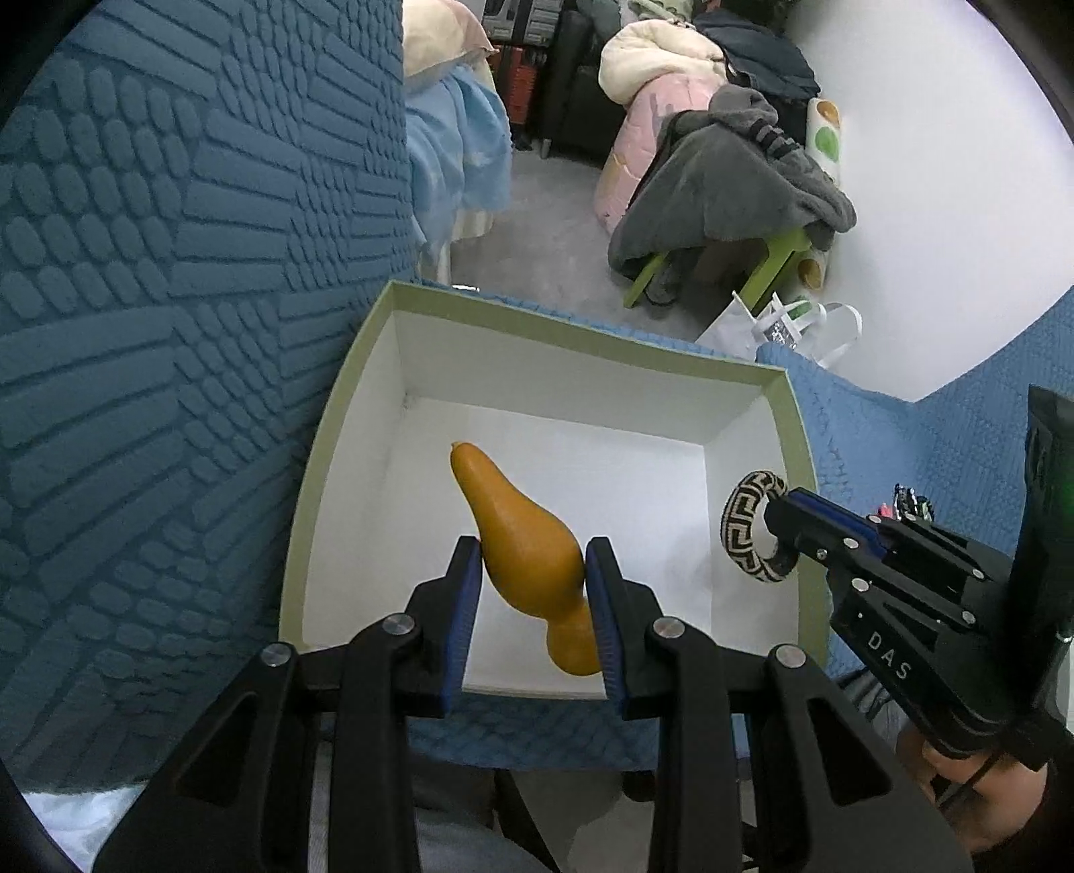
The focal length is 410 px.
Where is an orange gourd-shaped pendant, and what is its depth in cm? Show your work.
Position in the image: (524, 538)
Endpoints: (487, 572), (577, 540)
Apparent span = √((577 - 487)² + (572 - 540)²) = 96 px
Physical span ≈ 2.8 cm
Depth = focal length · physical span / apparent span = 410 · 2.8 / 96 = 12.0 cm
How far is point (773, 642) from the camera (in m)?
0.18
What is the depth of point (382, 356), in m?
0.21
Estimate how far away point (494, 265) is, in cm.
95.1
